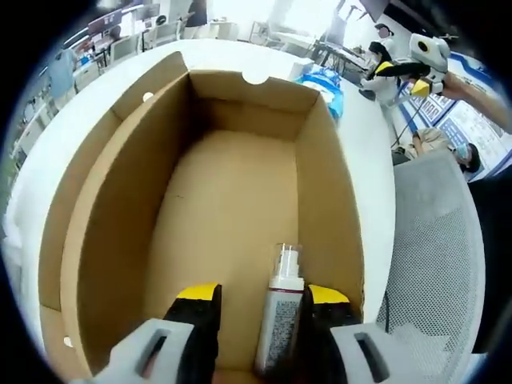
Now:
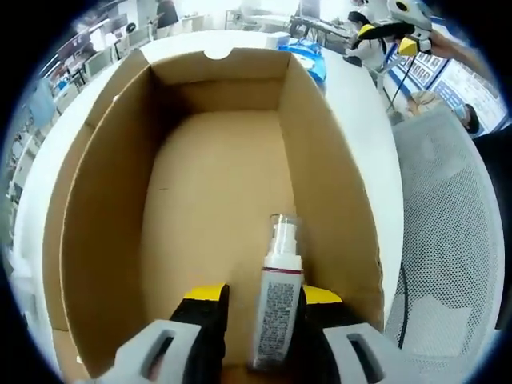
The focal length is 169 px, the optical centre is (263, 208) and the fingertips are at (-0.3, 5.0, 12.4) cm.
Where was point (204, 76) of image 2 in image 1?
[236, 96]
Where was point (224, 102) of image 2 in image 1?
[247, 125]
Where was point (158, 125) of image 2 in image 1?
[184, 133]
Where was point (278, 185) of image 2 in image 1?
[286, 212]
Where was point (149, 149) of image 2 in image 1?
[172, 155]
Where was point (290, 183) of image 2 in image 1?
[297, 214]
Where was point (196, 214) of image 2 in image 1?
[209, 227]
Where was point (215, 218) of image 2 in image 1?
[226, 233]
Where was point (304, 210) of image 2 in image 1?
[304, 238]
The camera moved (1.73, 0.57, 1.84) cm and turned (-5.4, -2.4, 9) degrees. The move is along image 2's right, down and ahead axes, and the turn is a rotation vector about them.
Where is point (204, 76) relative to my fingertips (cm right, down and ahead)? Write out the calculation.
Same point in image 1: (236, 96)
Lens distortion: too large to triangulate
Depth by eye ≈ 13.0 cm
Right of the camera ≈ -6.3 cm
Down from the camera ≈ -14.0 cm
From the fingertips = (right, down, depth) - fingertips = (-6.3, -14.0, 13.0) - (-0.3, 5.0, 12.4) = (-6.0, -19.0, 0.6) cm
Between the fingers? no
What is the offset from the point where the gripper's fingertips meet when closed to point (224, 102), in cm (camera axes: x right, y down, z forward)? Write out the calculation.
Same point in image 1: (247, 125)
Lens distortion: too large to triangulate
Depth by eye ≈ 17.3 cm
Right of the camera ≈ -4.8 cm
Down from the camera ≈ -12.9 cm
From the fingertips = (right, down, depth) - fingertips = (-4.8, -12.9, 17.3) - (-0.3, 5.0, 12.4) = (-4.5, -17.9, 4.9) cm
Between the fingers? no
